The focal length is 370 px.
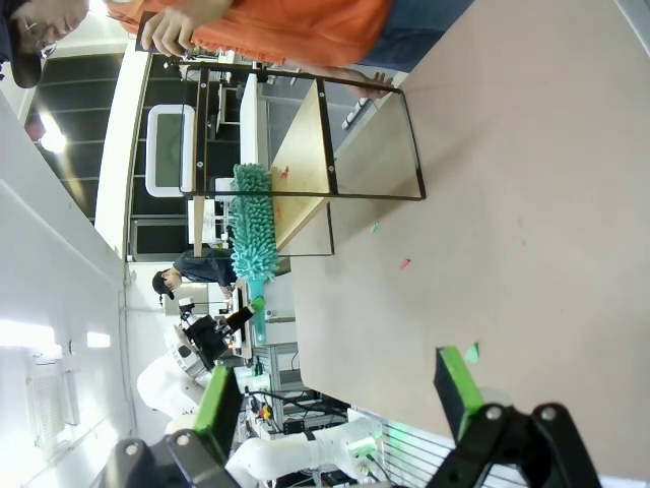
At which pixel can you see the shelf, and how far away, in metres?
[305,132], 0.579 metres

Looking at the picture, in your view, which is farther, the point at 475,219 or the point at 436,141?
the point at 436,141

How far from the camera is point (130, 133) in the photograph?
15.308 feet

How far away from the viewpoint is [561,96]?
300 millimetres

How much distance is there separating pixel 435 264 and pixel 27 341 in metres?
2.843

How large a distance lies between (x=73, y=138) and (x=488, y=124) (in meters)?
5.713

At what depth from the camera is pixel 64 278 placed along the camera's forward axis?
2837 millimetres

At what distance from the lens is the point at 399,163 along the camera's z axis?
24.12 inches

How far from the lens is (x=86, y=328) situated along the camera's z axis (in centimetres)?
333.8

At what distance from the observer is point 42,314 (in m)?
2.291

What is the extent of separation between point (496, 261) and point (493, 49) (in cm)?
27.2

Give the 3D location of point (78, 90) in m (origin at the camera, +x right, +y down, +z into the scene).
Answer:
(-3.792, -2.465, 4.305)

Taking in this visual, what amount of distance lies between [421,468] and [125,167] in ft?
17.299

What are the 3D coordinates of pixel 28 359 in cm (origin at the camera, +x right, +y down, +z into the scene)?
(-217.8, 79.3, 195.4)

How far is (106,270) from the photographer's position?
4.252 m

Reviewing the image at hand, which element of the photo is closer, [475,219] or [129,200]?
[475,219]

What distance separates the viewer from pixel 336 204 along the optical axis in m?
0.883

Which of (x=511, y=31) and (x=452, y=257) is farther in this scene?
(x=452, y=257)
